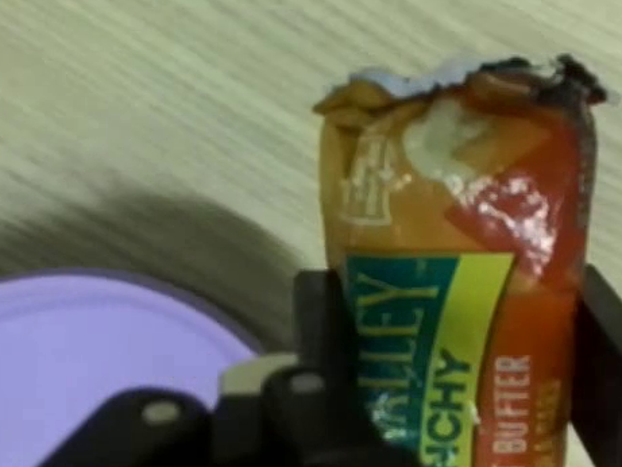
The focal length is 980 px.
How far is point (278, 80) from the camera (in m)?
0.254
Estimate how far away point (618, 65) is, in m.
0.239
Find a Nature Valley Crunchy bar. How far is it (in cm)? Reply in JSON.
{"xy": [460, 146], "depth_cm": 14.1}
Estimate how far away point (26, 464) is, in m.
0.305
